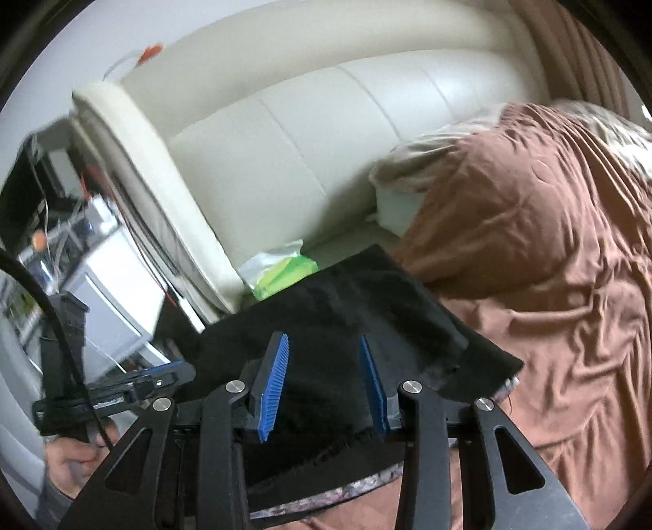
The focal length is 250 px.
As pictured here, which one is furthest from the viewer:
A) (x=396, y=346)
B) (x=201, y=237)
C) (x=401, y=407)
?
(x=201, y=237)

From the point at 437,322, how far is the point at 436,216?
0.197 m

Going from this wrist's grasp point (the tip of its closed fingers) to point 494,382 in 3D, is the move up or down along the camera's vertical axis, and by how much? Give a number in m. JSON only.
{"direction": "down", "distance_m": 0.038}

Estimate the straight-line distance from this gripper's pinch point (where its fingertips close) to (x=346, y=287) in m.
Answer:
0.122

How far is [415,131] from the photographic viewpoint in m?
0.497

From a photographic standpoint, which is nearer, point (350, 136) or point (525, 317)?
point (525, 317)

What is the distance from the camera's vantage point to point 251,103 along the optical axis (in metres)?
0.419

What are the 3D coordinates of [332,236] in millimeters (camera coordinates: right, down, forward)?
(25, -92, 588)

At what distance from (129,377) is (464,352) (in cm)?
27.6

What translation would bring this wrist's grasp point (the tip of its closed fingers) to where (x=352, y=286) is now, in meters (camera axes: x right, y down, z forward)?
(0.028, -0.026, 0.115)

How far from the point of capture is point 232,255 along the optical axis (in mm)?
508

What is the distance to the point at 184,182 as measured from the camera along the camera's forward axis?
17.15 inches

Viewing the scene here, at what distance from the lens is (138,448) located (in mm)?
45

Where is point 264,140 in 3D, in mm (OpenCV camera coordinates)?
(-114, -267, 442)

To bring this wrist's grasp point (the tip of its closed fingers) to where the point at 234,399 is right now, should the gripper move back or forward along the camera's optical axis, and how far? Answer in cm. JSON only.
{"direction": "back", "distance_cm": 5.9}

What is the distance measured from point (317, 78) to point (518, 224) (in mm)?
488

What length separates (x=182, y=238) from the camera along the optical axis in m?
0.429

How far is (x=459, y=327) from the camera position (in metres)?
0.175

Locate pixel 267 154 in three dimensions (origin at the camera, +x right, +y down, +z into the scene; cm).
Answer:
(-10.7, -23.7, 45.0)

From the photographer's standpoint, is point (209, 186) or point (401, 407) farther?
point (209, 186)

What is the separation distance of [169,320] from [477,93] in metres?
1.046

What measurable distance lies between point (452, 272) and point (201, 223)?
46.7cm

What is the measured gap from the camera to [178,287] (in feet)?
1.518

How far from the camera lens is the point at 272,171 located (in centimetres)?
46.1

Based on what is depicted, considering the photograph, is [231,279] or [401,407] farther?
[231,279]

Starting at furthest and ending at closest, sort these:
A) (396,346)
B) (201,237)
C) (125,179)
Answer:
(201,237) > (125,179) > (396,346)

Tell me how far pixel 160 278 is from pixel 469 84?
0.989 meters
